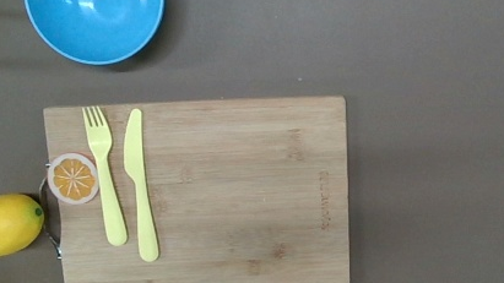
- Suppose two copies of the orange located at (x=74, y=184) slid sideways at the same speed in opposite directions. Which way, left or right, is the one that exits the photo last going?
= right
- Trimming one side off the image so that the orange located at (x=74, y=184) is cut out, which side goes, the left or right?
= left
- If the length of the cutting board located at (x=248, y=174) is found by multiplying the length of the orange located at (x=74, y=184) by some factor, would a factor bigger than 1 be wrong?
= no
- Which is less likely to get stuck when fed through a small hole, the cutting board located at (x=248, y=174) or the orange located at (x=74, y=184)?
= the orange
